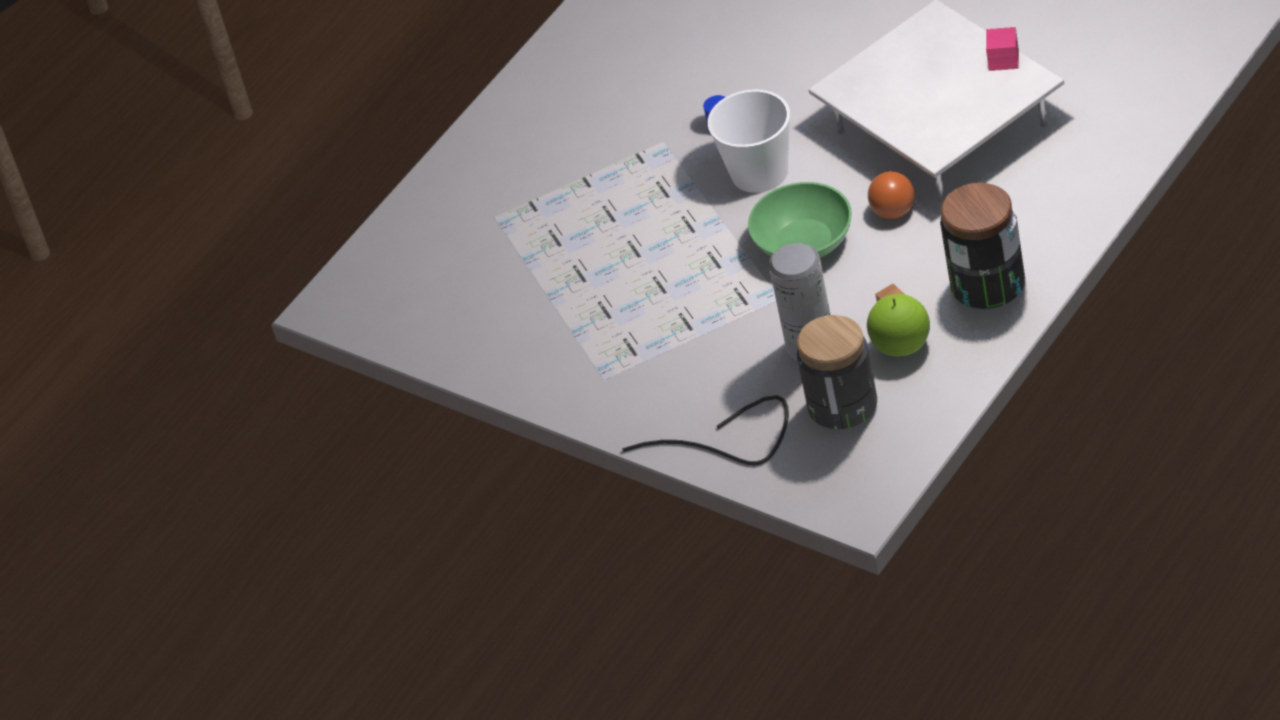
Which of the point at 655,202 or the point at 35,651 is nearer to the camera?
the point at 655,202

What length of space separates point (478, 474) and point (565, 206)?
3.309 feet

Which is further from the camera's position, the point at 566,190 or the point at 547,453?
the point at 547,453

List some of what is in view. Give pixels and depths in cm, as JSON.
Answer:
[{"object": "jar", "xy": [836, 372], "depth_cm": 404.2}]

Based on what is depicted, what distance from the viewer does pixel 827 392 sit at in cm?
406.1

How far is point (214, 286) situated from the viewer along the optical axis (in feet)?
18.68

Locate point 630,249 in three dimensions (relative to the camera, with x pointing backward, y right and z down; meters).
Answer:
(-4.343, -0.010, -0.120)

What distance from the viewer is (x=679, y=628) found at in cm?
510.6

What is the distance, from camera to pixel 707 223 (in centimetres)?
435.0

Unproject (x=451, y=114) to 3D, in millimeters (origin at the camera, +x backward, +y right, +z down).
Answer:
(-5863, -278, -361)

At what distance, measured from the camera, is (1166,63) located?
4403 mm

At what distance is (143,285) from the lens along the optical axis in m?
5.72

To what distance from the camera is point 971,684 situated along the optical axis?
4.96 meters

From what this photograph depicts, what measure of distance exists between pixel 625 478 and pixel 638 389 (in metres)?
1.11

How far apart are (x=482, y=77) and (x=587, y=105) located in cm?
140.9

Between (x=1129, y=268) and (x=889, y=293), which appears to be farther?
(x=1129, y=268)

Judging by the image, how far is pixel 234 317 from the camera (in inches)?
222.18

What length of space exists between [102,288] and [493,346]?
1.58m
